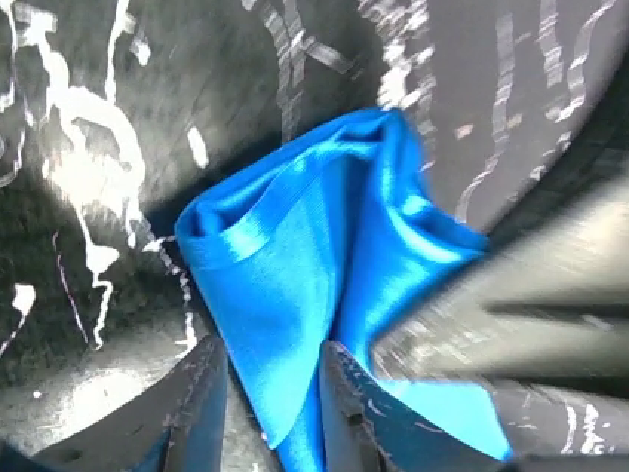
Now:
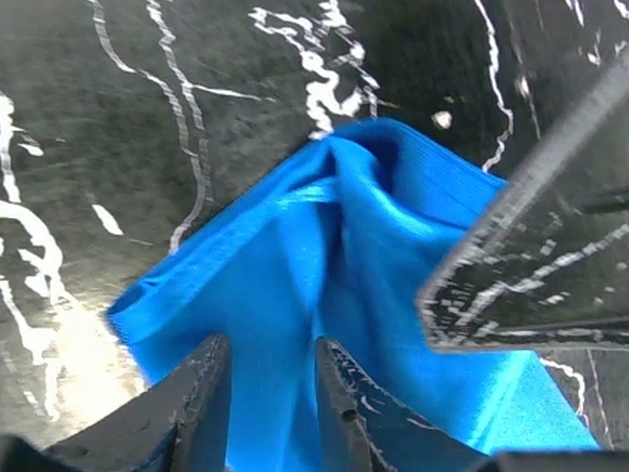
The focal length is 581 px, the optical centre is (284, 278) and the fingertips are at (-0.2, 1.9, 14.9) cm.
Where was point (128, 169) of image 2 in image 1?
[228, 102]
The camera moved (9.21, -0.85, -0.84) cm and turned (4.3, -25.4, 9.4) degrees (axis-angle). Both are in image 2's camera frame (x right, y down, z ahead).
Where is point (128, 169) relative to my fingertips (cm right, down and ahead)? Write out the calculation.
Match in image 1: (228, 102)
Lens distortion: small
With the camera's turn undone = (228, 102) rotated by (-4.3, 25.4, -9.4) degrees = (465, 132)
Shift in x = 465 - 128 = 337 px
Pixels from centre = 465 - 284 = 181 px
Depth = (focal length * move right - pixels from centre * move ahead) / shift = (581 * 9.21 - 181 * (-0.84)) / 337 = (5351.01 - (-152.04)) / 337 = 5503.05 / 337 = 16.3 cm
Right of the camera = (x - centre x) * depth / focal length = (128 - 284) * 16.3 / 581 = -4.4 cm
Down from the camera = (y - centre y) * depth / focal length = (169 - 278) * 16.3 / 581 = -3.1 cm
From the fingertips = (right, down, depth) - fingertips = (-4.4, -3.1, 16.3) - (-0.2, 1.9, 14.9) = (-4.2, -5.0, 1.4) cm
Between the fingers? no
